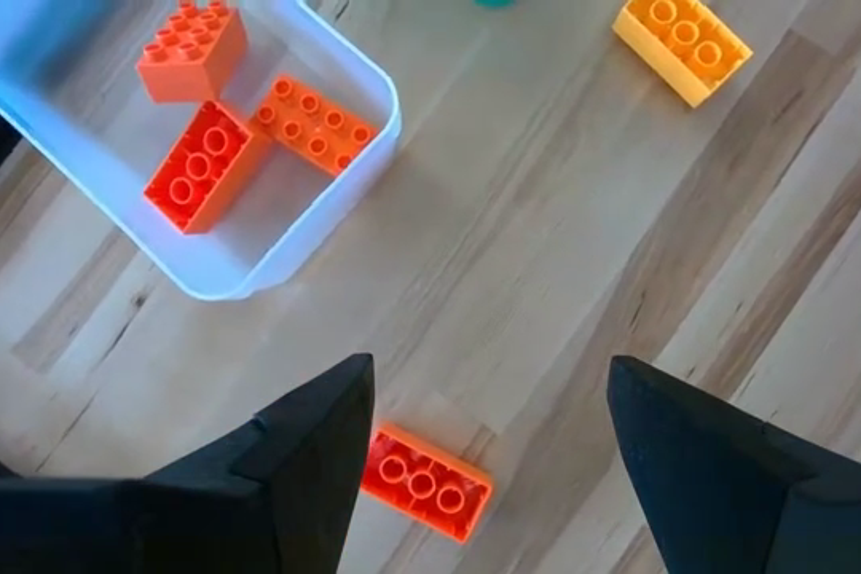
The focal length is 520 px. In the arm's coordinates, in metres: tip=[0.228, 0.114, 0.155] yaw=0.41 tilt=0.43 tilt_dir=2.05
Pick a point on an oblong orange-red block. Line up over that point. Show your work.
Oblong orange-red block: pixel (426, 480)
Spot straight below the gripper: (483, 353)
Offset right in the picture ≈ -0.029 m
Offset up in the picture ≈ -0.062 m
Picture right, in the arm's axes = (cos(yaw), sin(yaw)) = (cos(0.41), sin(0.41)) = (0.917, 0.399)
Picture up, in the arm's axes = (-sin(yaw), cos(yaw)) = (-0.399, 0.917)
Move = offset right × picture right + offset up × picture up = -0.029 × (0.917, 0.399) + (-0.062) × (-0.399, 0.917) = (-0.002, -0.068) m
New position = tip + move = (0.228, 0.114) + (-0.002, -0.068) = (0.226, 0.046) m
Length of the move = √((-0.002)² + (-0.068)²) = 0.068 m
Lined up before the move (within 0.02 m)? 0.068 ≥ 0.02, so no
